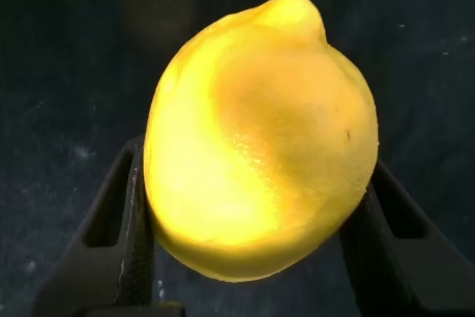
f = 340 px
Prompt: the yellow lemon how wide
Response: 6.5 centimetres

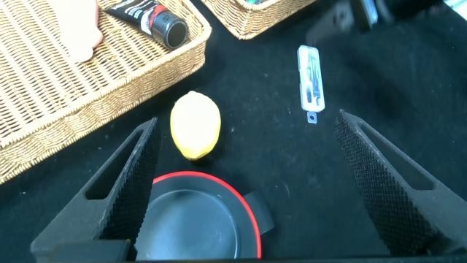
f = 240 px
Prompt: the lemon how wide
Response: 6.2 centimetres

